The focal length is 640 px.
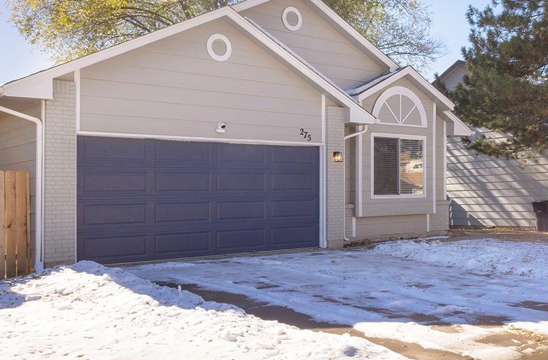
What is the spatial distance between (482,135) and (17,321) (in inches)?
537

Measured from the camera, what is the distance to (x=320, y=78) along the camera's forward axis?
13.0 metres

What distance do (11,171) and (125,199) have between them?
5.93 feet

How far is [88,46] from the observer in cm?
2640

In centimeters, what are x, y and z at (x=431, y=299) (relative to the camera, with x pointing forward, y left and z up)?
(770, -196, -149)

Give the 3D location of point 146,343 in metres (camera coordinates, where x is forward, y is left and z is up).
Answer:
(5.54, 1.06, -1.38)

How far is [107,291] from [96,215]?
3.23 m

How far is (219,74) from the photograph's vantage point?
39.7 ft

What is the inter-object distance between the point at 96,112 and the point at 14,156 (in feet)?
6.27

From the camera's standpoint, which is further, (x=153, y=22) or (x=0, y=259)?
(x=153, y=22)

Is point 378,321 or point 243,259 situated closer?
point 378,321

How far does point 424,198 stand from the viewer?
593 inches

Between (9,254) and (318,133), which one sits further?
(318,133)

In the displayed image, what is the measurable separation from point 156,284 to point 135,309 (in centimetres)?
196

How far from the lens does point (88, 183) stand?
10.8 metres

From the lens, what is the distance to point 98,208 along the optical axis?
1091 centimetres

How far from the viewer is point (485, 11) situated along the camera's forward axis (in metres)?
15.1

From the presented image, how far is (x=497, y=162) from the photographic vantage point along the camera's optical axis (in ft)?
65.1

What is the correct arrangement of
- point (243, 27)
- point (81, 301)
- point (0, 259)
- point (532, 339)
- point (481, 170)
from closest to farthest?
point (532, 339) → point (81, 301) → point (0, 259) → point (243, 27) → point (481, 170)

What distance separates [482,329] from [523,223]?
1433cm

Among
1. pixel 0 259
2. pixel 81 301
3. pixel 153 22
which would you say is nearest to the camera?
pixel 81 301

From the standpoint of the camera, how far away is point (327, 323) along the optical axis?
6476 millimetres

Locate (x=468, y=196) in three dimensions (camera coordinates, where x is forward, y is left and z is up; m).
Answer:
(20.87, -6.56, -0.56)
